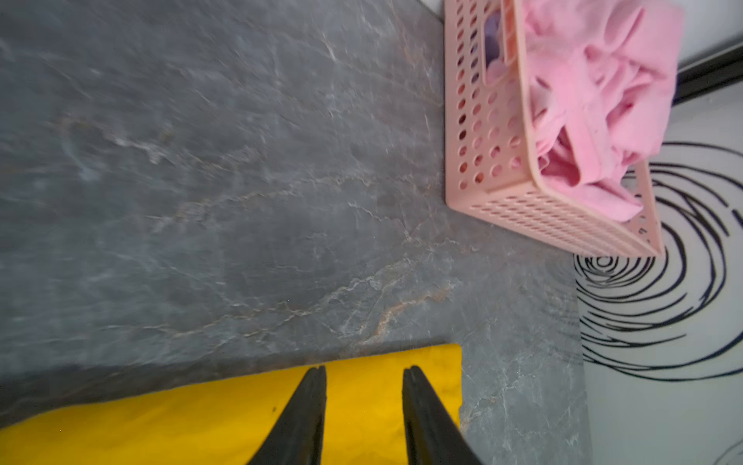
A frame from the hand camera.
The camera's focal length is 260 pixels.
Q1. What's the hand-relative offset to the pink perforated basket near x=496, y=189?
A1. Right 9.6 cm, up 2.8 cm, forward 12.4 cm.

